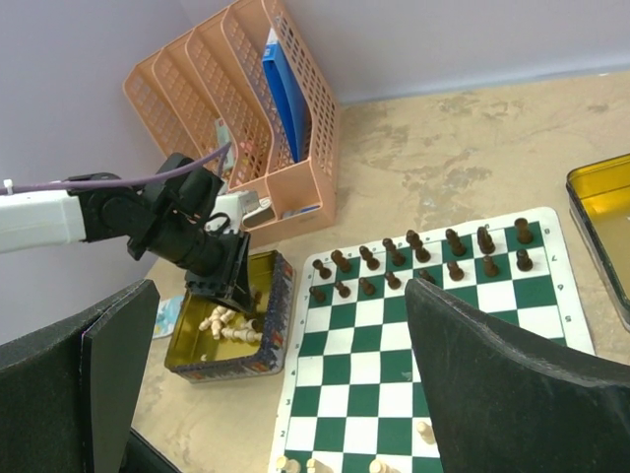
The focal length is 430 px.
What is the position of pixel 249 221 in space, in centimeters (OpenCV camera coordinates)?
(-11.1, -2.5, 71.6)

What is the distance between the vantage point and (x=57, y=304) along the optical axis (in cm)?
75.6

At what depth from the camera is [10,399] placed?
0.066 meters

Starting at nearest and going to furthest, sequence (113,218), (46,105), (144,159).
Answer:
(113,218)
(46,105)
(144,159)

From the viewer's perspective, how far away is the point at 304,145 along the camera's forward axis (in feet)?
2.543

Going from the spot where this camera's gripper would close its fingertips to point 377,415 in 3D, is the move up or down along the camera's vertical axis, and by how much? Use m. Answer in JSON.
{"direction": "down", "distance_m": 0.173}

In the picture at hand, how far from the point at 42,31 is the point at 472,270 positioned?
30.60 inches

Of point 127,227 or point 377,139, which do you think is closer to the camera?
point 127,227

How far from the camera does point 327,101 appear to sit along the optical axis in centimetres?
79.9

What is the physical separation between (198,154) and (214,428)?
1.917ft

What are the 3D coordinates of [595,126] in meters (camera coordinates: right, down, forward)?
(0.347, -0.136, 0.556)

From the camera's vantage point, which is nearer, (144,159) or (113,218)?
(113,218)

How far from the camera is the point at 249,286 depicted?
0.646 m

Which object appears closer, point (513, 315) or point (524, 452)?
point (524, 452)

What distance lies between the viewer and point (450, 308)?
0.114 meters

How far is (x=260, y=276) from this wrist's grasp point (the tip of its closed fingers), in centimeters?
52.2

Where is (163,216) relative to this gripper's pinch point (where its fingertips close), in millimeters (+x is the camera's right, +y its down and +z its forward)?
(-160, -41, 328)

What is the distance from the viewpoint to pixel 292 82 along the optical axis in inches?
27.45

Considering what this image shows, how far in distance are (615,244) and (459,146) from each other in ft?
0.853

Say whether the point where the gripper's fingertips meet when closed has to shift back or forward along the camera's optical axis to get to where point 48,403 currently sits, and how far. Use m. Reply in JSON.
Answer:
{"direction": "back", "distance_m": 0.072}

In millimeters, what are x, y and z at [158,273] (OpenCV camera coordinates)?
(-315, 75, 841)

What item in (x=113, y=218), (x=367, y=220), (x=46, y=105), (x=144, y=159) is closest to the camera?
(x=113, y=218)

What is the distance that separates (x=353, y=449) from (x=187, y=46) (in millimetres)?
700

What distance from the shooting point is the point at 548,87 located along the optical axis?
63.5cm

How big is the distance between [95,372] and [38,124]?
0.776m

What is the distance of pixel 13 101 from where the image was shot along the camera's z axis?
672 mm

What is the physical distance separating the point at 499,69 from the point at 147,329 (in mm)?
724
